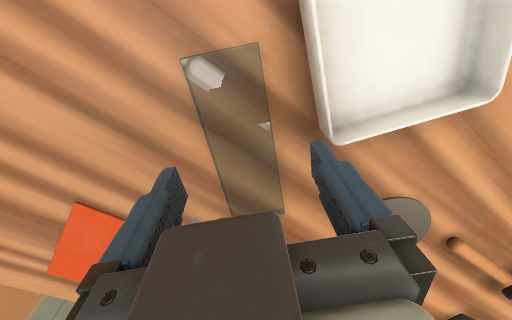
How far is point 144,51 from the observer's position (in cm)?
15.0

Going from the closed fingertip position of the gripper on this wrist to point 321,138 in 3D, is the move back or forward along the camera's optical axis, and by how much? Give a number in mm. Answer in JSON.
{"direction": "forward", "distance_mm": 34}

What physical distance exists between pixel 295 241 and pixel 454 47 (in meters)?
0.229

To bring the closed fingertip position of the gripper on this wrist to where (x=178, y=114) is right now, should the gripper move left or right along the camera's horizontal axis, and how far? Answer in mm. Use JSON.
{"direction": "left", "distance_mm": 55}

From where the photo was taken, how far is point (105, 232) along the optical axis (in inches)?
9.00

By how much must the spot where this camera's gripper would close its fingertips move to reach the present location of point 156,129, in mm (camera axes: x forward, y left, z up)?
(21, 75, 33)

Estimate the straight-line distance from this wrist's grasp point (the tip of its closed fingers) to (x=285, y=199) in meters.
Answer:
0.085

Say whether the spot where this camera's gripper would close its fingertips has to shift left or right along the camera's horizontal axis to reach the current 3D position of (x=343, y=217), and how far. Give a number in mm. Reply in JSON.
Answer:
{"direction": "right", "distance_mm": 49}

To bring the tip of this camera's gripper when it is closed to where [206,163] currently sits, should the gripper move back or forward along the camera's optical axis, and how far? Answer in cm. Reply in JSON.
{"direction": "forward", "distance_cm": 4.0}

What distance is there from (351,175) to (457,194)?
215mm

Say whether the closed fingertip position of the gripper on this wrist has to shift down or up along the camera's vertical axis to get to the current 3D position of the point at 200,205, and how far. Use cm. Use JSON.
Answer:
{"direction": "down", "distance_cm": 3.9}

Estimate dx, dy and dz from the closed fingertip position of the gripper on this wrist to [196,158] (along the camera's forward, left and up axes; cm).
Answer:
(3.7, 4.6, 0.9)

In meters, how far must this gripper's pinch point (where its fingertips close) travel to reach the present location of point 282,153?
0.053

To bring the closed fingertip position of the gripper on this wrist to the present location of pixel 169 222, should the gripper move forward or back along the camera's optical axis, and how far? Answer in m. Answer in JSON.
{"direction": "back", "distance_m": 0.030}

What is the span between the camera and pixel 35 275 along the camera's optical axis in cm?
26.3

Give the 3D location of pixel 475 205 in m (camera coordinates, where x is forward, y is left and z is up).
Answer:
(0.247, -0.251, -0.052)

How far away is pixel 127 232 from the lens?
0.102 meters

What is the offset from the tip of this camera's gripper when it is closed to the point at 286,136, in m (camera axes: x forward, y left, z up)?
(0.031, -0.034, 0.028)

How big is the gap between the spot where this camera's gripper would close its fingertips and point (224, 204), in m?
0.081

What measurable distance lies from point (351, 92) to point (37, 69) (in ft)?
0.752
